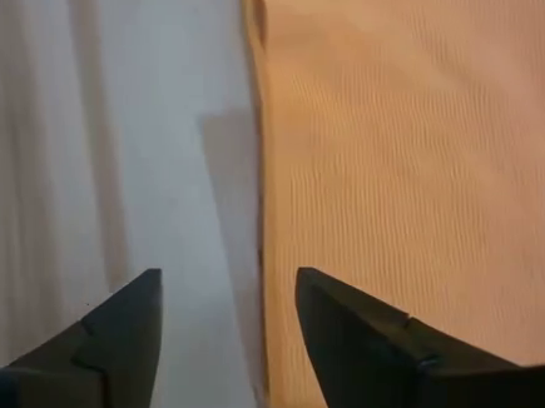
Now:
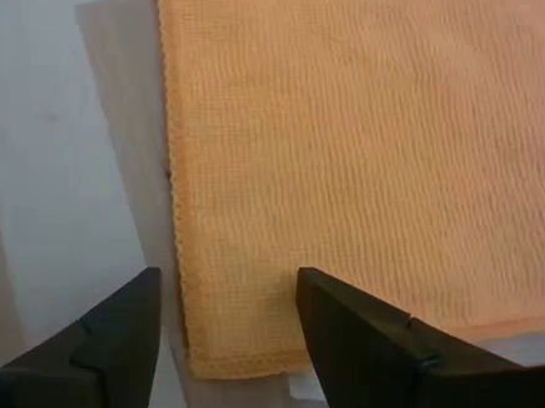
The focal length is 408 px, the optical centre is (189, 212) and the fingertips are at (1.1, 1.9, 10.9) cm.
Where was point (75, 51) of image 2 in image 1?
[196, 154]
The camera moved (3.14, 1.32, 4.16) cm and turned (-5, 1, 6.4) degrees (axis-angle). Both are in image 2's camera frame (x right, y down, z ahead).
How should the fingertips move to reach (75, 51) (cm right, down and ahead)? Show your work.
Match in image 1: (196, 154)
Lens distortion: small
Without the rotation = (196, 154) rotated by (5, -1, -6.4) degrees = (180, 117)
Parallax in x = 180 − 75 = 105 px
Pixels from centre = 180 − 189 = -9 px
Depth = (focal length × move right − pixels from centre × move ahead) ÷ parallax = (408 × 3.14 − (-9) × 4.16) ÷ 105 = (1281.12 − (-37.44)) ÷ 105 = 1318.56 ÷ 105 = 12.6 cm
Right of the camera = (x − centre x) × depth ÷ focal length = (75 − 189) × 12.6 ÷ 408 = -3.5 cm
Down from the camera = (y − centre y) × depth ÷ focal length = (51 − 212) × 12.6 ÷ 408 = -5.0 cm
From the fingertips = (right, down, depth) − fingertips = (-3.5, -5.0, 12.6) − (1.1, 1.9, 10.9) = (-4.6, -6.9, 1.7) cm
Would the fingertips close on that exact spot? no
